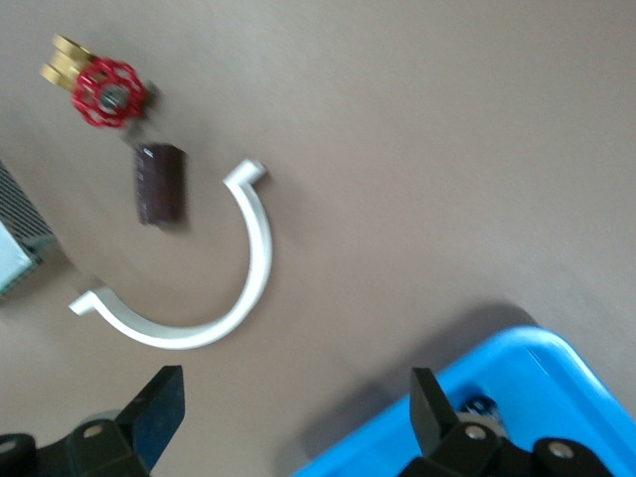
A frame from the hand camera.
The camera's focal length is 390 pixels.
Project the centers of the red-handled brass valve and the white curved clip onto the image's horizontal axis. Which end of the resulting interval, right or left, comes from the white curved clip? right
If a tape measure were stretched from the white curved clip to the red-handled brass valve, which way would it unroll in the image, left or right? left
